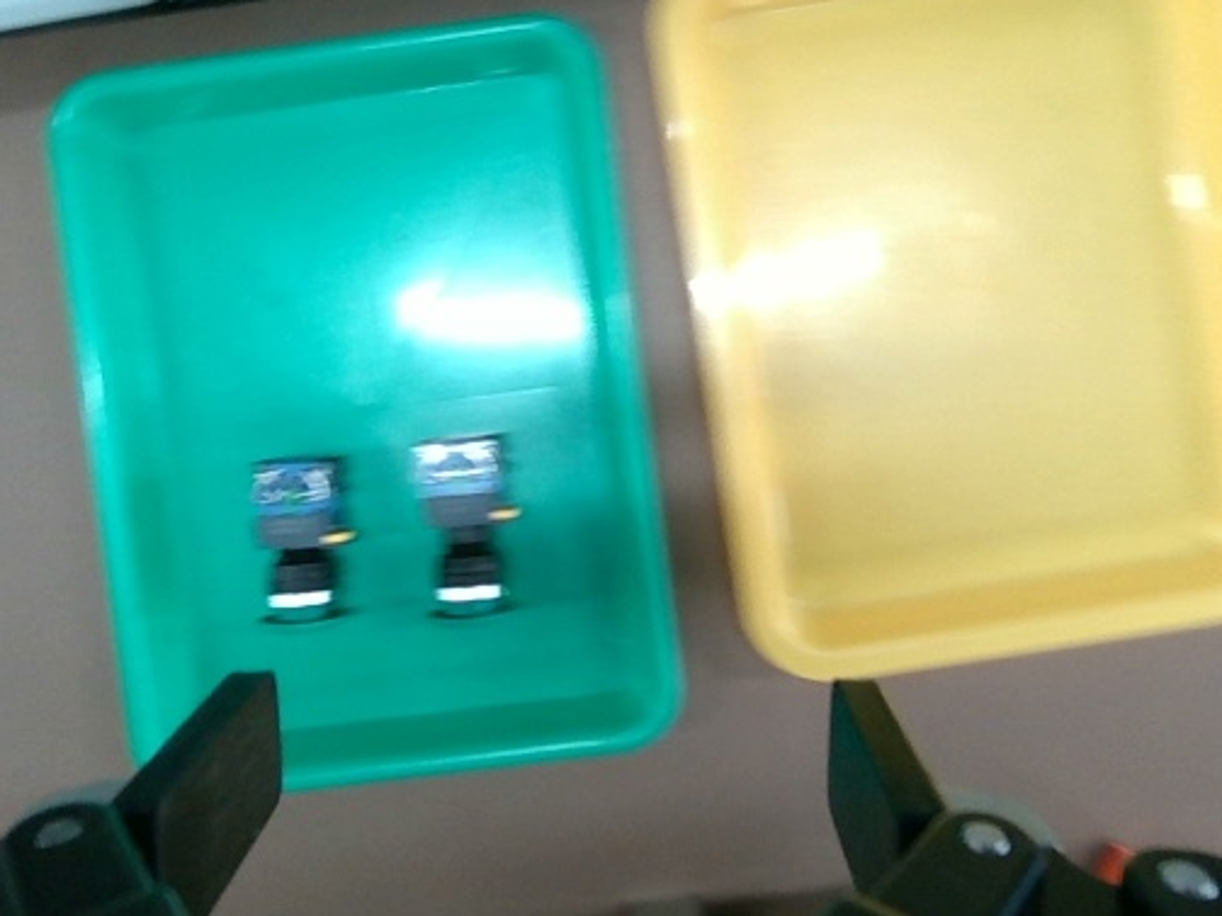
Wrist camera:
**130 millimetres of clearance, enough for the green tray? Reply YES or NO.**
NO.

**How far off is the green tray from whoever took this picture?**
447 millimetres.

